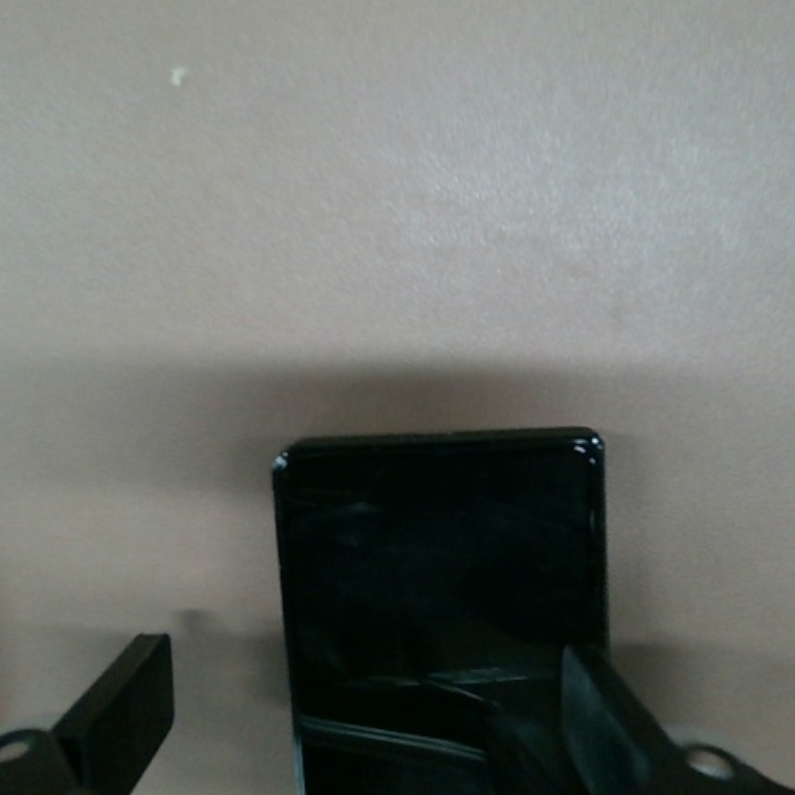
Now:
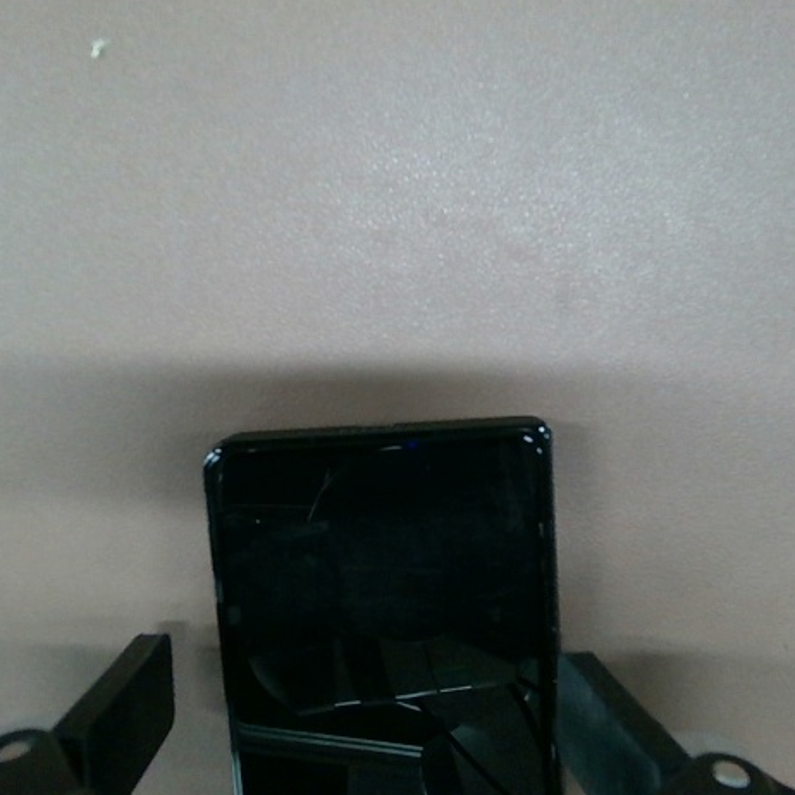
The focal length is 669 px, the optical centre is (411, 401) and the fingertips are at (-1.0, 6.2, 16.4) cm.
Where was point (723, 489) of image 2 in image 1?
[773, 501]
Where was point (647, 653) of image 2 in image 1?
[692, 658]
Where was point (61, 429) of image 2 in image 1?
[138, 432]
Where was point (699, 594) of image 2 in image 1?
[746, 603]
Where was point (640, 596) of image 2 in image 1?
[688, 603]
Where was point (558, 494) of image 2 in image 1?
[609, 503]
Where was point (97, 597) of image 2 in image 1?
[169, 589]
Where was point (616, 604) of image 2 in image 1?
[664, 611]
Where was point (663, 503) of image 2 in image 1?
[713, 514]
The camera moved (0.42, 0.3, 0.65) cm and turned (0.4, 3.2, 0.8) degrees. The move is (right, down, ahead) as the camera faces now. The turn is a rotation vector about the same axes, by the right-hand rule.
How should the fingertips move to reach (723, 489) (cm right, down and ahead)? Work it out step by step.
Same point in image 1: (773, 501)
Lens distortion: small
Without the rotation = (773, 501) rotated by (-0.4, -3.2, -0.8) degrees = (728, 498)
Parallax in y = 498 − 489 = 9 px, too small to triangulate
Depth ≈ 14.5 cm
Right of the camera = (x − centre x) × depth / focal length = (723 − 411) × 14.5 / 669 = 6.8 cm
Down from the camera = (y − centre y) × depth / focal length = (489 − 401) × 14.5 / 669 = 1.9 cm
From the fingertips = (right, down, depth) − fingertips = (6.8, 1.9, 14.5) − (-1.0, 6.2, 16.4) = (7.8, -4.3, -1.9) cm
Is that point where the fingertips would close? no
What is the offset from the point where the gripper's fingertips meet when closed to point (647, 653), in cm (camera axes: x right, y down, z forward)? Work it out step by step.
Same point in image 1: (692, 658)
Lens distortion: small
Without the rotation = (692, 658) rotated by (-0.4, -3.2, -0.8) degrees = (653, 654)
Parallax in x = 653 − 647 = 6 px, too small to triangulate
Depth ≈ 15.0 cm
Right of the camera = (x − centre x) × depth / focal length = (647 − 411) × 15.0 / 669 = 5.3 cm
Down from the camera = (y − centre y) × depth / focal length = (653 − 401) × 15.0 / 669 = 5.7 cm
From the fingertips = (right, down, depth) − fingertips = (5.3, 5.7, 15.0) − (-1.0, 6.2, 16.4) = (6.3, -0.5, -1.4) cm
Is that point where the fingertips would close? no
